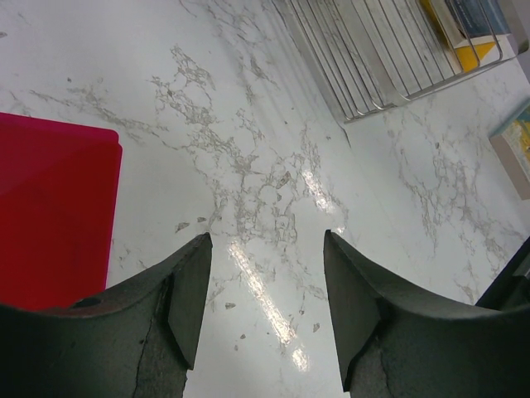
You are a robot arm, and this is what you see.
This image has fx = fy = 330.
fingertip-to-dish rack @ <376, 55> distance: 26.7 cm
